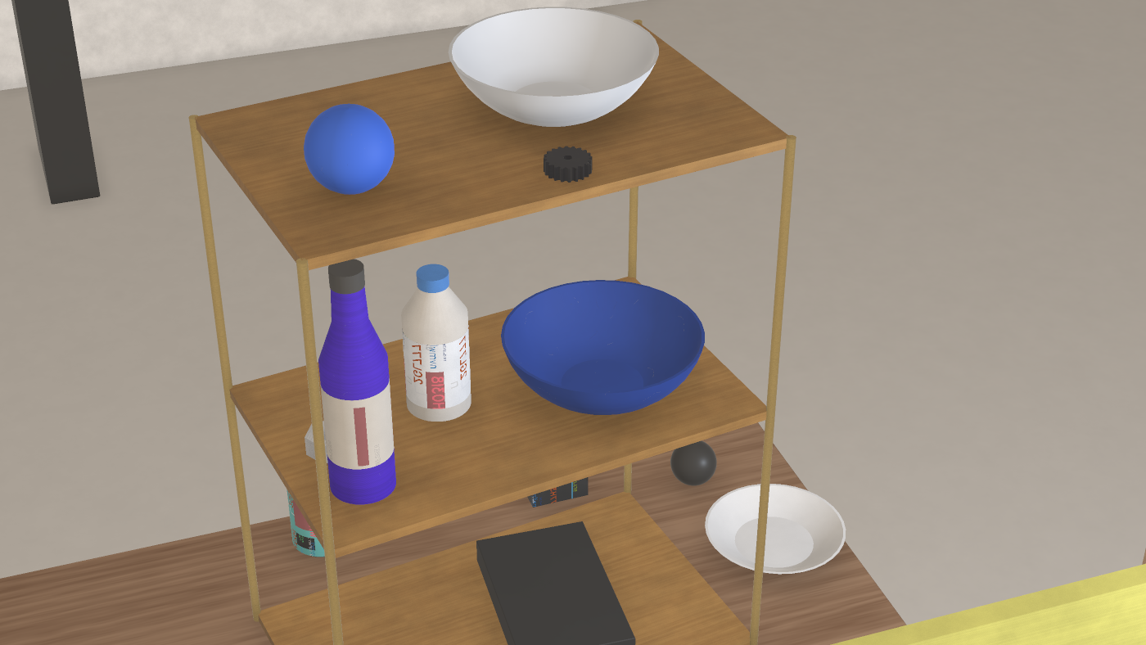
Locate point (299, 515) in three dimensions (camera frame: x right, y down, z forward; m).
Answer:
(-0.301, 0.212, 2.000)

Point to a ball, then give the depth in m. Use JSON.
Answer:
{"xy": [693, 463], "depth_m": 2.107}

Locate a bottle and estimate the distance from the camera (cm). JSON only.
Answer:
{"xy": [435, 349], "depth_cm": 168.9}

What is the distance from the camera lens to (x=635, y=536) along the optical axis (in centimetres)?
204.9

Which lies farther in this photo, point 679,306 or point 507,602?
point 507,602

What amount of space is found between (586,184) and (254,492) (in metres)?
2.19

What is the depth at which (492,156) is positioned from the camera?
155.9cm

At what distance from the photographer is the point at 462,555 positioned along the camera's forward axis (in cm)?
202.2

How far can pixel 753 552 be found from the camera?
6.675ft

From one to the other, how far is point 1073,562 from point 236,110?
2.24m

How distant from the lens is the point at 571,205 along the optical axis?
4505 mm

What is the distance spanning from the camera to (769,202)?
4.52 metres

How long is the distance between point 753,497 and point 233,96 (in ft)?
10.61

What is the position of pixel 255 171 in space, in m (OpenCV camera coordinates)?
(-0.268, -0.127, 1.537)

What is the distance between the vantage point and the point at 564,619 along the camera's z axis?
6.208 feet

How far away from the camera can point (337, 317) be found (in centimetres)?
154.1

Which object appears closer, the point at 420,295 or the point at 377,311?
the point at 420,295

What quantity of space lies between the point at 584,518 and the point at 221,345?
0.52 m

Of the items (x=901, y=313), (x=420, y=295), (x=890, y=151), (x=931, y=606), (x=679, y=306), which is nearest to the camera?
(x=420, y=295)
